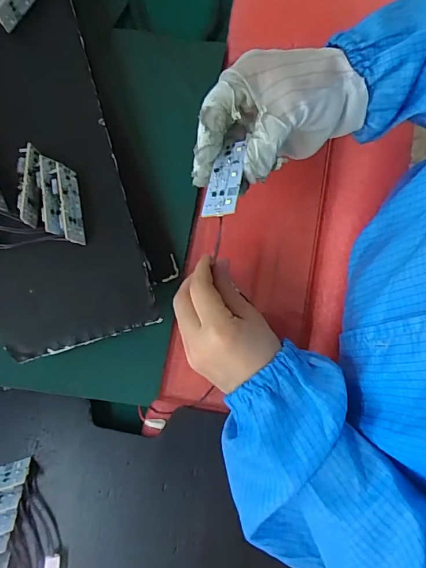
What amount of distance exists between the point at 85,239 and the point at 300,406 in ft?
0.70

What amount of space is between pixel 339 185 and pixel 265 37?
0.18 metres

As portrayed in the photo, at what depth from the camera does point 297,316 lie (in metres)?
0.38

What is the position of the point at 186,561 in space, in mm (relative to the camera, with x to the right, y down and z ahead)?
(-21, 219, 340)

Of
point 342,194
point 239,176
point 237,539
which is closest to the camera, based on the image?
point 239,176

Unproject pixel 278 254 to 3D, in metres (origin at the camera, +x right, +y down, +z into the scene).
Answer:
(0.060, -0.028, 0.401)

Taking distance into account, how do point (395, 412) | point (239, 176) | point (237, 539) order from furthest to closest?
point (237, 539)
point (239, 176)
point (395, 412)

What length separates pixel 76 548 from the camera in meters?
0.35

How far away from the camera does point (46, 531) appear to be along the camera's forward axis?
35.0cm

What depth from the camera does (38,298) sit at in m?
0.35

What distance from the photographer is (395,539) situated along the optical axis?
0.823 feet

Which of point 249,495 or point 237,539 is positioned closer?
point 249,495

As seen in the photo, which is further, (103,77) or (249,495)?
(103,77)

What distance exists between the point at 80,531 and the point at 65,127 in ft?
1.22

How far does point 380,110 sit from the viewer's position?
0.32 metres

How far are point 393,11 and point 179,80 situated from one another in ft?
0.65

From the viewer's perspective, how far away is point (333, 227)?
1.298ft

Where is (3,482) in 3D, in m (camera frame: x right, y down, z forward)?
(-0.169, 0.160, 0.348)

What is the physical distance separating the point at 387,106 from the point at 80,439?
0.36m

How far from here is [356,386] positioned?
12.15 inches

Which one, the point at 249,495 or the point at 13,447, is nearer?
the point at 249,495

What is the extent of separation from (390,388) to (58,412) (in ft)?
0.89

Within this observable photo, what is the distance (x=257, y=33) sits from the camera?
1.456 feet
